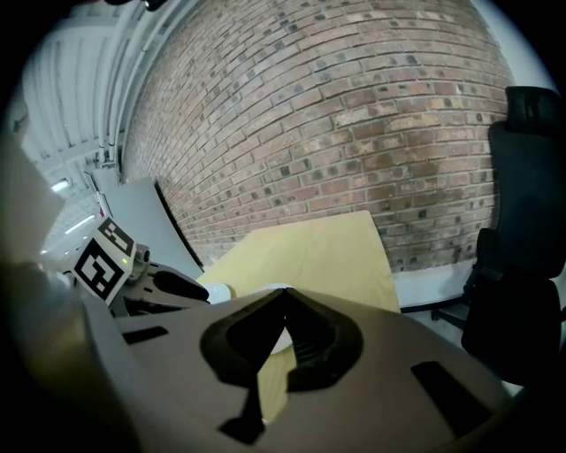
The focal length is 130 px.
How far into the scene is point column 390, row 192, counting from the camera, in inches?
16.9 inches

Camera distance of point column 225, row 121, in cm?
53.9 centimetres

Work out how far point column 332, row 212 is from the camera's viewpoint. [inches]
22.1 inches

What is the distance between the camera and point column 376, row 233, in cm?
33.6 centimetres

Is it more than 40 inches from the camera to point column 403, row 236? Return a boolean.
false

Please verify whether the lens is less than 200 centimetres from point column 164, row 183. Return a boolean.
true

